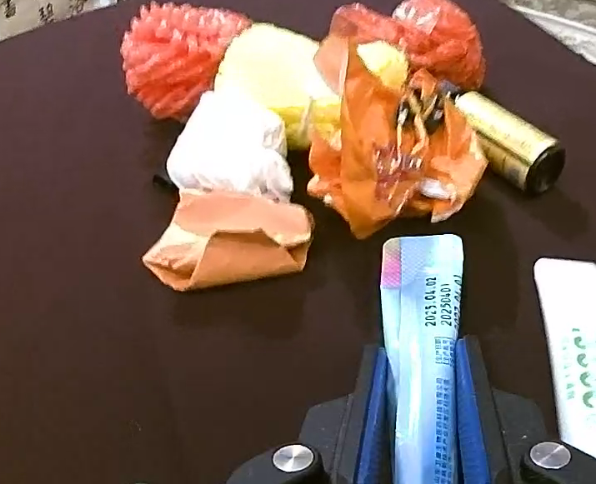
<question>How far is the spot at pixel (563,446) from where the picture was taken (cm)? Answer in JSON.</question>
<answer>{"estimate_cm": 7.2}</answer>
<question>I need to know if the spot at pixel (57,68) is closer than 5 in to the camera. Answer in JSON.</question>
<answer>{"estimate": false}</answer>
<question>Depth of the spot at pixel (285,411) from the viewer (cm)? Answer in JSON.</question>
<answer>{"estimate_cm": 13.6}</answer>
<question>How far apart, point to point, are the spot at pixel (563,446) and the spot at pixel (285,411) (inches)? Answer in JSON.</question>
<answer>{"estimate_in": 3.2}</answer>
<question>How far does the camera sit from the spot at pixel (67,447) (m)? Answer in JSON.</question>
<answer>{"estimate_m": 0.132}</answer>
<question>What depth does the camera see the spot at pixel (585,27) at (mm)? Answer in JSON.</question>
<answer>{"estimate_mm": 1335}</answer>
